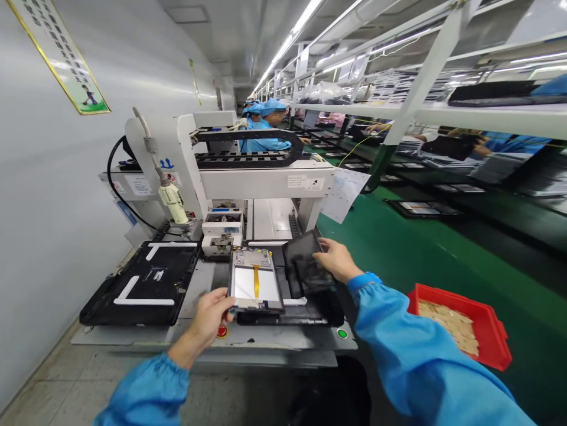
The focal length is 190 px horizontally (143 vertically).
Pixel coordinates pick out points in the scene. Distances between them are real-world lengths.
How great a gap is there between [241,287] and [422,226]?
74.2cm

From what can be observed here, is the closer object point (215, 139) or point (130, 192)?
point (215, 139)

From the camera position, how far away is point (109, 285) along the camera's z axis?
1.374 ft

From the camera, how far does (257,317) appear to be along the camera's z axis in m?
0.400

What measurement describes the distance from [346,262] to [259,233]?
1.370 feet

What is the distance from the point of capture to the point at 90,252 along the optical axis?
1.028 m

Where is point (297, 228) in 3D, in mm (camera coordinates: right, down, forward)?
(50, 80, 787)

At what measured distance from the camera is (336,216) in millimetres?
663

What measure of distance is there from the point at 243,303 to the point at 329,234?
1.471 ft

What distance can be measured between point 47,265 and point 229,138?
5.588 ft

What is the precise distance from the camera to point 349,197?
0.593 m

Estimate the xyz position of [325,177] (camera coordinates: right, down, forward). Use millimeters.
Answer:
(110, -131, 546)

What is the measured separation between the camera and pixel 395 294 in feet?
1.095

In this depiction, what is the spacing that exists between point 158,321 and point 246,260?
0.254m

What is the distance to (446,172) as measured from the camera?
1.449 m

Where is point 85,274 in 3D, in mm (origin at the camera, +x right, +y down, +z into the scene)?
(-1305, 546, 1021)

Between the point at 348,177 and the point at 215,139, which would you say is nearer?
the point at 215,139

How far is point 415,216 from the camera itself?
2.875ft

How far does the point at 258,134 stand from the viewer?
460mm

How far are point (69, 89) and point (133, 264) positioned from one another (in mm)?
1334
